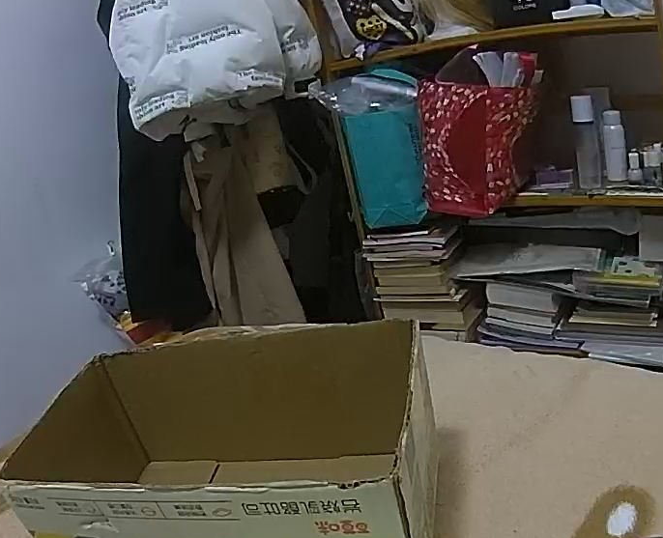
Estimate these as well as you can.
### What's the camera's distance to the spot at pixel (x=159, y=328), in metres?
About 1.381 m

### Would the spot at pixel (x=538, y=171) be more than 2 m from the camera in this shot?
No

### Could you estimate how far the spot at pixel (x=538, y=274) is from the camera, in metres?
About 1.160 m

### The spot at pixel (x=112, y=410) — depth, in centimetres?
About 42.8 cm

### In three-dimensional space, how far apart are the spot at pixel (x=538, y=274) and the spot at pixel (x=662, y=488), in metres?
About 0.870 m

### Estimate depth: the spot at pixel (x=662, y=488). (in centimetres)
About 32.3 cm

